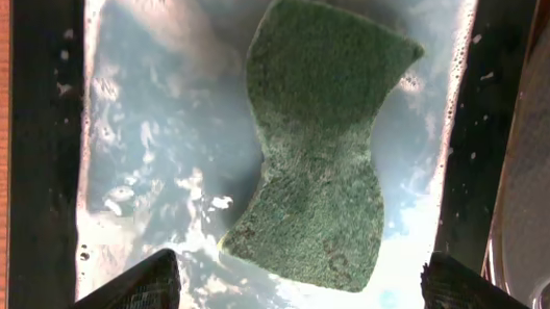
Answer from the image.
Question: Please estimate how far the green sponge at pixel 328,60 lies ahead of the gripper tips along its pointing axis.
A. 6.3 centimetres
B. 11.5 centimetres
C. 3.4 centimetres
D. 1.8 centimetres
Answer: A. 6.3 centimetres

Question: To get the tool pointing straight at the green sponge at pixel 328,60, which way do I go and by how much?
A. 1.1 centimetres to the right; 4.5 centimetres down
B. 1.1 centimetres to the right; 4.5 centimetres up
Answer: B. 1.1 centimetres to the right; 4.5 centimetres up

